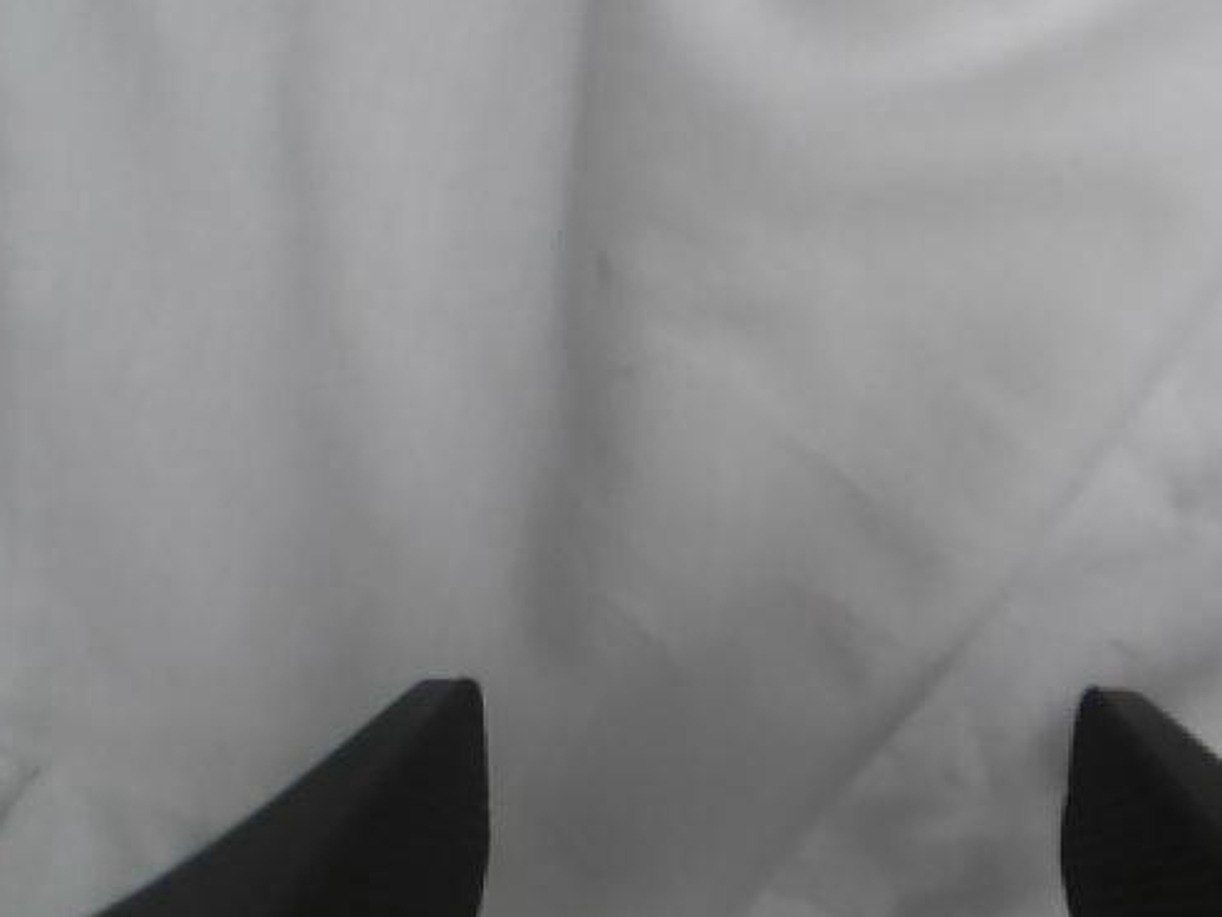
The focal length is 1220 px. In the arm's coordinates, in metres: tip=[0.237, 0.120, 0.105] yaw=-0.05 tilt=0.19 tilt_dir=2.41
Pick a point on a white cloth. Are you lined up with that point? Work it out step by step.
White cloth: at (712, 335)
Going straight down, the gripper lands at: (806, 668)
Offset right in the picture ≈ -0.012 m
Offset up in the picture ≈ 0.039 m
Picture right, in the arm's axes = (cos(yaw), sin(yaw)) = (cos(-0.05), sin(-0.05)) = (0.999, -0.050)
Picture up, in the arm's axes = (-sin(yaw), cos(yaw)) = (0.050, 0.999)
Move = offset right * picture right + offset up * picture up = -0.012 * (0.999, -0.050) + 0.039 * (0.050, 0.999) = (-0.010, 0.040) m
New position = tip + move = (0.237, 0.120) + (-0.010, 0.040) = (0.227, 0.160) m
Length of the move = sqrt((-0.010)^2 + 0.040^2) = 0.041 m
Lined up (within 0.02 m)? 0.041 >= 0.02, so no
